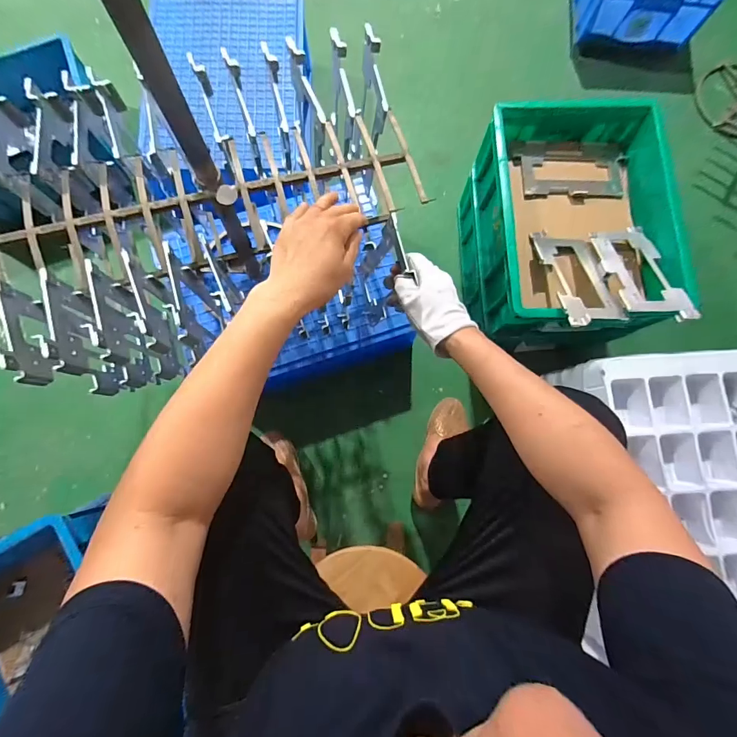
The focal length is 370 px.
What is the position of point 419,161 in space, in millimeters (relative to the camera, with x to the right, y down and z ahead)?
(128, -517, 926)

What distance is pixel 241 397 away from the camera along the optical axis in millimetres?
322

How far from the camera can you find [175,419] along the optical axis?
11.54 inches

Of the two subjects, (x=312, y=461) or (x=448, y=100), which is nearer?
(x=312, y=461)

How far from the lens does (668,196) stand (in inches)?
24.38

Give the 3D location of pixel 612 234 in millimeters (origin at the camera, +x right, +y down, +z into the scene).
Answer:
(444, -244, 677)

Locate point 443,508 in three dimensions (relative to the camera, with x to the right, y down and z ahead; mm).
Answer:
(162, 304, 807)

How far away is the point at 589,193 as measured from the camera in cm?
68.8

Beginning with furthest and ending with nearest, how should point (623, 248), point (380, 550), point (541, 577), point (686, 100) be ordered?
1. point (686, 100)
2. point (623, 248)
3. point (380, 550)
4. point (541, 577)

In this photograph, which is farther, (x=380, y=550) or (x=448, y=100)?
(x=448, y=100)

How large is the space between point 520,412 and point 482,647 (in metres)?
0.207

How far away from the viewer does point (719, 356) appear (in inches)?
23.64

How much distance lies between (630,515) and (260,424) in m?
0.903

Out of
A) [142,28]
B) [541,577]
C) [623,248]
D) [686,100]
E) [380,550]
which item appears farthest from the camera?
[686,100]

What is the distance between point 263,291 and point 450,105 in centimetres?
88.2

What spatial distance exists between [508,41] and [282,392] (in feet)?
3.502

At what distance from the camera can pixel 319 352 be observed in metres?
0.704

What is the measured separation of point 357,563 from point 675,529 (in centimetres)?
41.2

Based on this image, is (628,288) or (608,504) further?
(628,288)

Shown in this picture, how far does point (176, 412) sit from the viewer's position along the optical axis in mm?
297

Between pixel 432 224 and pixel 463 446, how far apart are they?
1.820 feet

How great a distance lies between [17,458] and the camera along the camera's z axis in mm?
796

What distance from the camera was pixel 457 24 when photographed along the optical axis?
0.941 metres
